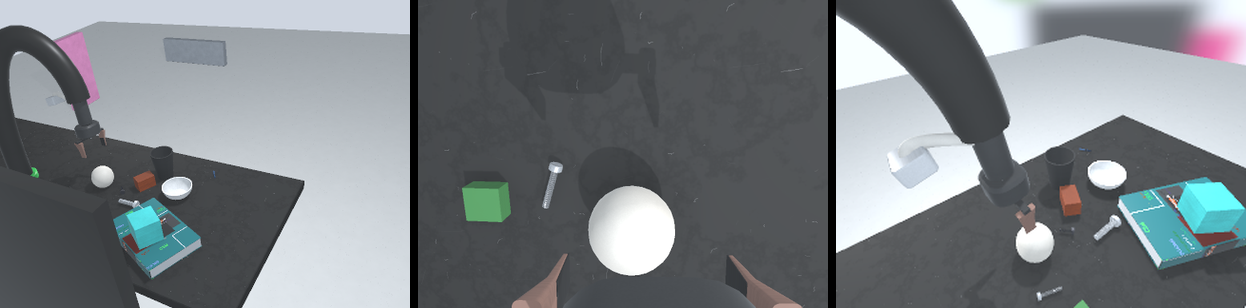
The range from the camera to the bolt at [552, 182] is twenty-seven centimetres.
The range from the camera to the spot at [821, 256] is twenty-seven centimetres.
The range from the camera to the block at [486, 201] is twenty-seven centimetres.
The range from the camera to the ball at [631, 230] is twenty-one centimetres.
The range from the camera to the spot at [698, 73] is twenty-four centimetres.
